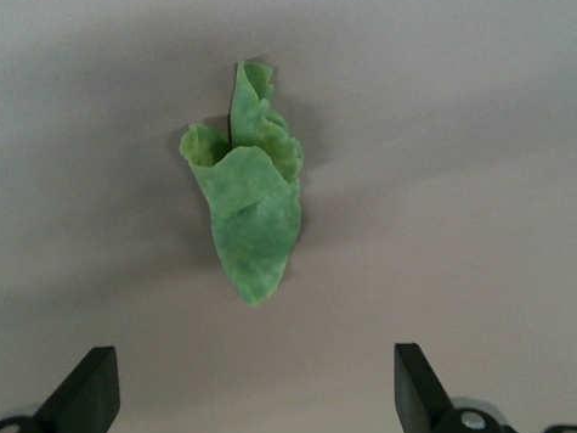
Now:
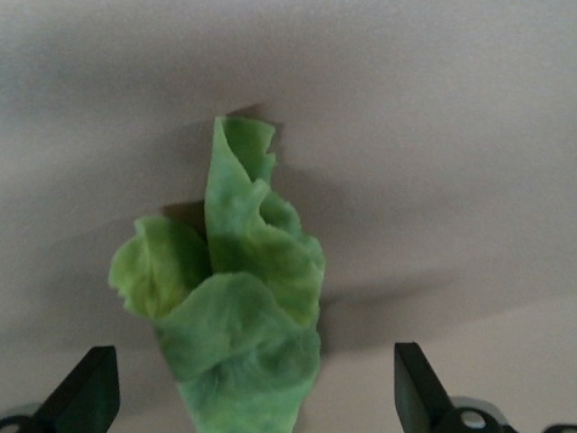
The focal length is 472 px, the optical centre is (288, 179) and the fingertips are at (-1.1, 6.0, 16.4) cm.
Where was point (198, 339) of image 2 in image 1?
[228, 186]
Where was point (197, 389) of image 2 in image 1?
[224, 231]
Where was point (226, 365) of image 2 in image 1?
[242, 213]
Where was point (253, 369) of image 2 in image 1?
[259, 218]
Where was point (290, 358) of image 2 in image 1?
[282, 214]
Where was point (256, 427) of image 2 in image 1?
[260, 267]
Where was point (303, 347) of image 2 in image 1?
[290, 208]
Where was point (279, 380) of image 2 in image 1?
[275, 229]
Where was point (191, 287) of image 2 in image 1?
[225, 154]
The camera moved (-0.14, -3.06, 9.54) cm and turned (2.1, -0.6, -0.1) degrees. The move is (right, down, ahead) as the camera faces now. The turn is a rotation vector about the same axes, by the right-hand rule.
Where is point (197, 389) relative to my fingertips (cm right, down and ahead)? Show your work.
Match in image 1: (224, 231)
Lens distortion: small
Corrected for the turn = (224, 231) rotated by (-2.1, 0.6, 0.1) degrees = (229, 248)
Parallax in y = 248 - 389 = -141 px
Pixels from centre = 248 - 179 = 69 px
Depth = (focal length * move down - pixels from centre * move ahead) / parallax = (472 * (-3.06) - 69 * 9.54) / (-141) = (-1444.32 - 658.26) / (-141) = -2102.58 / (-141) = 14.9 cm
Right of the camera = (x - centre x) * depth / focal length = (197 - 288) * 14.9 / 472 = -2.9 cm
Down from the camera = (y - centre y) * depth / focal length = (389 - 179) * 14.9 / 472 = 6.6 cm
From the fingertips = (right, down, depth) - fingertips = (-2.9, 6.6, 14.9) - (-1.1, 6.0, 16.4) = (-1.8, 0.6, -1.5) cm
If I closed now, would that point be between the fingertips? yes
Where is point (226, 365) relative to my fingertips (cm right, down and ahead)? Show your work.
Match in image 1: (242, 213)
Lens distortion: small
Corrected for the turn = (242, 213) rotated by (-2.1, 0.6, 0.1) degrees = (247, 230)
Parallax in y = 230 - 365 = -135 px
Pixels from centre = 230 - 179 = 51 px
Depth = (focal length * move down - pixels from centre * move ahead) / parallax = (472 * (-3.06) - 51 * 9.54) / (-135) = (-1444.32 - 486.54) / (-135) = -1930.86 / (-135) = 14.3 cm
Right of the camera = (x - centre x) * depth / focal length = (226 - 288) * 14.3 / 472 = -1.9 cm
Down from the camera = (y - centre y) * depth / focal length = (365 - 179) * 14.3 / 472 = 5.6 cm
From the fingertips = (right, down, depth) - fingertips = (-1.9, 5.6, 14.3) - (-1.1, 6.0, 16.4) = (-0.8, -0.4, -2.1) cm
If I closed now, would that point be between the fingertips? yes
